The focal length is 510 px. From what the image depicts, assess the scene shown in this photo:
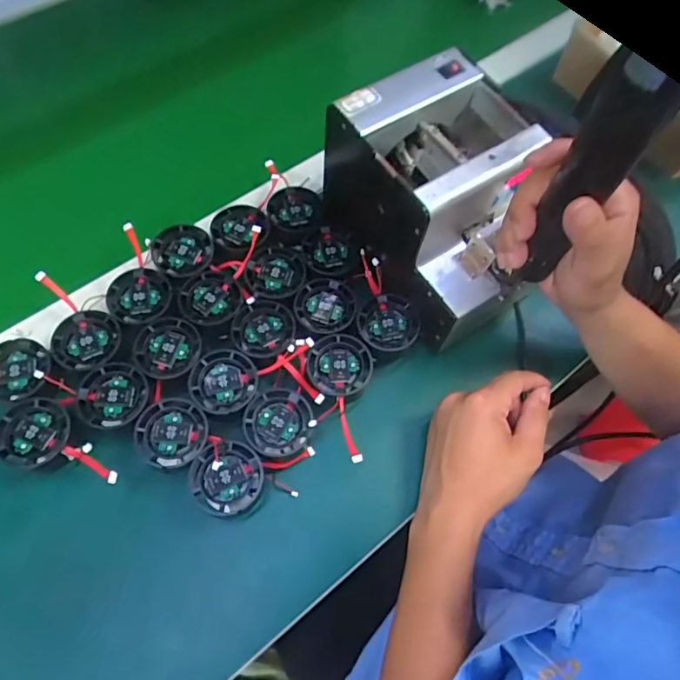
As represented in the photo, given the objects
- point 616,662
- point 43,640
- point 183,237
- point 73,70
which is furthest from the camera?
point 73,70

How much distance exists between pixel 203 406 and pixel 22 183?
136.5cm

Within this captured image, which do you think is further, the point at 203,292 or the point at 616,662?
the point at 203,292

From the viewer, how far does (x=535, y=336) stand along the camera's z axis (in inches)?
18.88

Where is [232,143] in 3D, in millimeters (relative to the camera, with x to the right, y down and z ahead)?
(-238, -435, 1136)

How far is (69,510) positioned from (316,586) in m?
0.199

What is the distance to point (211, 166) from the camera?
4.066 feet

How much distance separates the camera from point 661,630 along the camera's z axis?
0.206 metres

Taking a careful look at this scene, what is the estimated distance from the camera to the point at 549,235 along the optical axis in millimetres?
342

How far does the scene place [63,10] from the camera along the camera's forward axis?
0.900 meters

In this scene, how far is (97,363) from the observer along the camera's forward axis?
1.337ft

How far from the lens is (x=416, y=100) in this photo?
0.389 metres

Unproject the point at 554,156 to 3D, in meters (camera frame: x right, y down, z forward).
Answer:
(0.135, -0.116, 0.323)

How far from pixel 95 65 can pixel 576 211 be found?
1033 millimetres

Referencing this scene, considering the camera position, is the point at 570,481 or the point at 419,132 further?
the point at 570,481

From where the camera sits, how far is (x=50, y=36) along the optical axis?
978mm

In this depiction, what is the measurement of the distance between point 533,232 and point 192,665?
395 mm

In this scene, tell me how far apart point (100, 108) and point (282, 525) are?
1065 millimetres

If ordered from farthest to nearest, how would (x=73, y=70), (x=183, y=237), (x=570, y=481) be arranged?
(x=73, y=70) → (x=570, y=481) → (x=183, y=237)

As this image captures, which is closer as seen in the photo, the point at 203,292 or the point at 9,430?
the point at 9,430

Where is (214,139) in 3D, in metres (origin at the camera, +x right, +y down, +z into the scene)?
(-0.276, -0.441, 1.127)

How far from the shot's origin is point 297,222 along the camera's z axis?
481 millimetres

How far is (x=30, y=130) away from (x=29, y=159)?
120 mm
